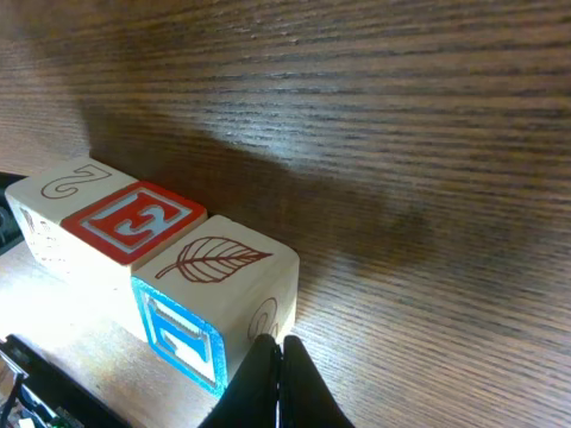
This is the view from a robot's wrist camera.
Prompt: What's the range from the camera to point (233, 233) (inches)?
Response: 4.1

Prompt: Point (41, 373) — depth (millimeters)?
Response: 417

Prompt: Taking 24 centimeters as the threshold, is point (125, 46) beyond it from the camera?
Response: nope

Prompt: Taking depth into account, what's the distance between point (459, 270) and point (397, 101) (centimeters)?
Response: 3.5

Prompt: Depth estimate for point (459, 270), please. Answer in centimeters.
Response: 7.6

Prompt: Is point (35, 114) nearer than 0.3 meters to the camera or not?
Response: yep

